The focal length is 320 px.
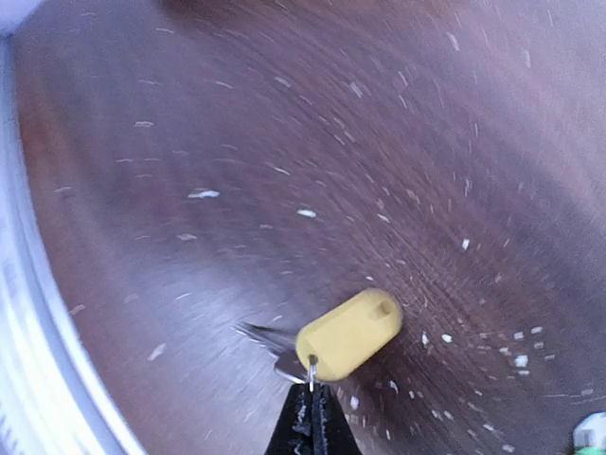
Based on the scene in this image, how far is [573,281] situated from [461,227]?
6.7 cm

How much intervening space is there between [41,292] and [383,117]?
0.237m

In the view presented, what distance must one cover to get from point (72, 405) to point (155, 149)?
16.8 centimetres

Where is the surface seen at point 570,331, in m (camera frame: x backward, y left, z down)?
(-0.112, -0.126, 0.051)

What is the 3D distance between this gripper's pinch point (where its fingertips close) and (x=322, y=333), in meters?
0.026

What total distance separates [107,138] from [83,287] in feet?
0.309

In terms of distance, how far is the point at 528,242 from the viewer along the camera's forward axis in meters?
0.125

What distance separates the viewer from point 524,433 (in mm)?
105

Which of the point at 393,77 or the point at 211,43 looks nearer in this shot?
the point at 393,77

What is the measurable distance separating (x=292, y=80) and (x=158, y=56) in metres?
0.104

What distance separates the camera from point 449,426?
11.4 cm

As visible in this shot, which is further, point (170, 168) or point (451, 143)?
point (170, 168)

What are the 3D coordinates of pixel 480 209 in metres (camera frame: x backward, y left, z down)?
(-0.132, -0.079, -0.007)

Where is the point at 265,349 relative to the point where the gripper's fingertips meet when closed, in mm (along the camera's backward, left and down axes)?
(-42, 20, 0)

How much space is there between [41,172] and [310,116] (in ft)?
0.671

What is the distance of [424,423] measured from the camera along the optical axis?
11.6 centimetres

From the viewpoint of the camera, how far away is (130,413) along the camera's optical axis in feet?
0.445

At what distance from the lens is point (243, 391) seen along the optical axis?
13.1 cm

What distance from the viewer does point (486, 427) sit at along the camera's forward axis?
4.34 inches

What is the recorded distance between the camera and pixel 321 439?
0.211 ft

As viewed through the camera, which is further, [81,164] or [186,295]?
[81,164]

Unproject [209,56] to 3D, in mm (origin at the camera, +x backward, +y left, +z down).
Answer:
(-175, 61, -104)

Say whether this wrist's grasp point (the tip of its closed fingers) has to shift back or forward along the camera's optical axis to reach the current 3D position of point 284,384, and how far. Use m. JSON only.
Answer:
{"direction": "forward", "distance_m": 0.037}

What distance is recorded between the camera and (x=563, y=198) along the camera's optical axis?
0.125m

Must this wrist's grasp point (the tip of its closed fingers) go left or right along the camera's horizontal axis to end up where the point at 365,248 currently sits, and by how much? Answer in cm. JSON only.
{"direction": "right", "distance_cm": 2.3}
